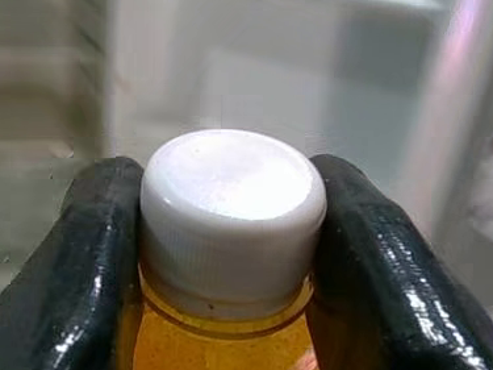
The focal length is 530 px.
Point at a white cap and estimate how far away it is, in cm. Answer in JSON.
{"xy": [233, 200], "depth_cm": 7.6}
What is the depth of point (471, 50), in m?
0.410
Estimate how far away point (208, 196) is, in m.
0.076
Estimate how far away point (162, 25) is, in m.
0.650
